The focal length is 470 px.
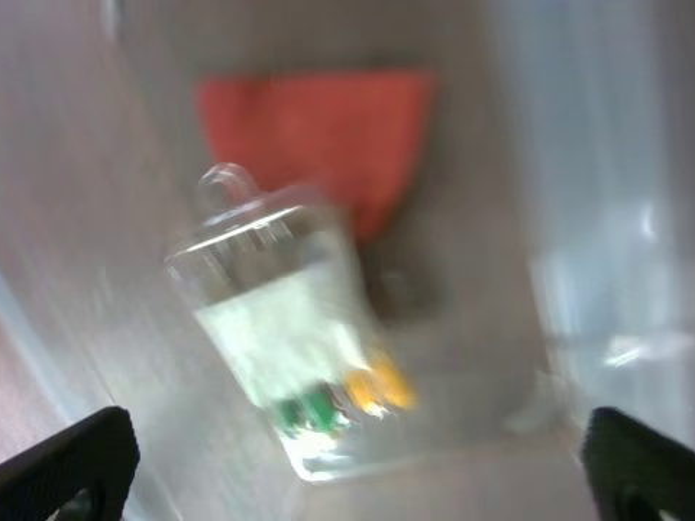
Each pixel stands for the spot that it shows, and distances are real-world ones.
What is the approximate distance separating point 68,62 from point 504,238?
0.21m

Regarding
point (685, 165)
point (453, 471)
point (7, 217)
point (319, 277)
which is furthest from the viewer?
point (453, 471)

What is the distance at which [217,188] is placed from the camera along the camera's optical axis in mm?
221

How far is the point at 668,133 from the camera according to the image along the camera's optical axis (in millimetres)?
197

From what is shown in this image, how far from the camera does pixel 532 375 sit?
24.1cm

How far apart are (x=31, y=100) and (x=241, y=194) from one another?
4.07 inches

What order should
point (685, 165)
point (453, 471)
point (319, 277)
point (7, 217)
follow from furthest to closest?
1. point (453, 471)
2. point (7, 217)
3. point (685, 165)
4. point (319, 277)

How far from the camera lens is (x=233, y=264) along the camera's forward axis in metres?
0.18

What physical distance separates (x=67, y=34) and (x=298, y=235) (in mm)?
138

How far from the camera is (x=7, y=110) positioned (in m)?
0.22

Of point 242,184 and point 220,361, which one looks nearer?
point 242,184

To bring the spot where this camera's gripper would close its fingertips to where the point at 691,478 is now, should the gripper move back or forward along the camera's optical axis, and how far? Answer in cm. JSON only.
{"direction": "back", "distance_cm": 3.1}

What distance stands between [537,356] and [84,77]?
252 mm

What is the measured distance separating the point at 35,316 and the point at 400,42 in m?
0.23

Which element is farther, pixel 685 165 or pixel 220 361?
pixel 220 361

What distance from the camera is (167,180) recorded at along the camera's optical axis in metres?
0.22

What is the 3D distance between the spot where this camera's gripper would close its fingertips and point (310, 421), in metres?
0.12

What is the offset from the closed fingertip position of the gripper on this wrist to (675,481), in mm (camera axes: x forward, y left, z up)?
(-28, -46, 2)

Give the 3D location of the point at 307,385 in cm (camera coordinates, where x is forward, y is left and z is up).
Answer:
(19.1, 1.6, -5.1)

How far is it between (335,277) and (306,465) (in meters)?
0.15

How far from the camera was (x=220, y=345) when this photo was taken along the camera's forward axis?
0.19 m

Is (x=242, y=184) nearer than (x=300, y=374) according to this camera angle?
No

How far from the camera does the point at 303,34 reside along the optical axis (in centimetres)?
19.5

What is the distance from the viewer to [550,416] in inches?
9.79

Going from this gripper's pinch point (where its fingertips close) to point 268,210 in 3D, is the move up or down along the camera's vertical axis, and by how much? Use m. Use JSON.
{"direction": "up", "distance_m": 0.053}

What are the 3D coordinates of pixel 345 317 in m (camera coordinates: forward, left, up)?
(0.181, 0.001, -0.022)

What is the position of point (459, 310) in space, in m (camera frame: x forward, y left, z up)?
(0.232, -0.056, -0.025)
